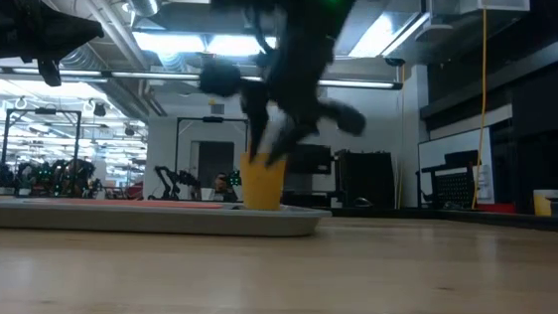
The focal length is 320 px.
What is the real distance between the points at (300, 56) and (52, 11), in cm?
32.4
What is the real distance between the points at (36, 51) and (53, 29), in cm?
4.4
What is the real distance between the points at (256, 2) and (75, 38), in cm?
27.1
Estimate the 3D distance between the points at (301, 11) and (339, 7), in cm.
3.3
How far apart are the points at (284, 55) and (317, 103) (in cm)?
6.9
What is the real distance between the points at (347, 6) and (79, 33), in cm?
33.2
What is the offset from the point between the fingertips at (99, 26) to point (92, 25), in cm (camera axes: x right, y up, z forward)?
-0.5, -0.3, -1.0
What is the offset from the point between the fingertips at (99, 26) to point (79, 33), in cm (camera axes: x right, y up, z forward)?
-1.7, -1.7, -2.0
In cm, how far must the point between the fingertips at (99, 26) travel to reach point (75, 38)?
3.5
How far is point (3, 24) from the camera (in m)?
0.381
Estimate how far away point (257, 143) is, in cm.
36.0
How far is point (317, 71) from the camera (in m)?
0.318
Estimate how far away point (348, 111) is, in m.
0.339
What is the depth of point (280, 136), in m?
0.378
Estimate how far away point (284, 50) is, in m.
0.314
